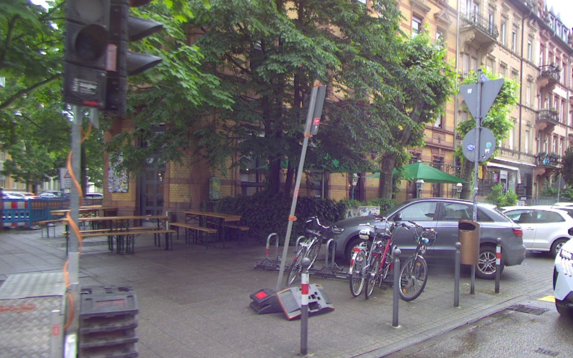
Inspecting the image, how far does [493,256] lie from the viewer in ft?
22.6

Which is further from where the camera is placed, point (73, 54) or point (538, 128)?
point (538, 128)

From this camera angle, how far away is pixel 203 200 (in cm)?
1434

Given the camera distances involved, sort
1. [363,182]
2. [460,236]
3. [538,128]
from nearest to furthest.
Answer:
[460,236]
[363,182]
[538,128]

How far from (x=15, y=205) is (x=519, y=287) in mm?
16625

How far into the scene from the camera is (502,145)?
29482 mm

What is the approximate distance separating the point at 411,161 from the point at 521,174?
62.8ft

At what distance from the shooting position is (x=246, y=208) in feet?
39.7

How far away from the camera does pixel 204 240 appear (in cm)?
1126

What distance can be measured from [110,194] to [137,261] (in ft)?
25.2

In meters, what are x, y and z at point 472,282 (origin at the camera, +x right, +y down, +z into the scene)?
(3.40, 1.81, 7.16)

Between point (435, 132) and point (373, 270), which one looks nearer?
point (373, 270)

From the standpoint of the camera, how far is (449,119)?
24743mm

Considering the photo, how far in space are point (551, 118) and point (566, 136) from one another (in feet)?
24.6

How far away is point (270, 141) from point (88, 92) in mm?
7026

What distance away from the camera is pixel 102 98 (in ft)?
11.1

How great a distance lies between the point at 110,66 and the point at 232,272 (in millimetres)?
4854

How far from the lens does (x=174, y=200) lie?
47.7 feet

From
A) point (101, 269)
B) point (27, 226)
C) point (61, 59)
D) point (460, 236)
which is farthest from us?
point (27, 226)

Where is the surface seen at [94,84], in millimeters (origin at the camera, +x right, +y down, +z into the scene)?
(-1409, -669, 3321)

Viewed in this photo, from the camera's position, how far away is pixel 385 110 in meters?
11.8

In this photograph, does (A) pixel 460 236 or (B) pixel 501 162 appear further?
(B) pixel 501 162

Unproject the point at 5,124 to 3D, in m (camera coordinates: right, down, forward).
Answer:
(-11.33, -2.08, 18.51)
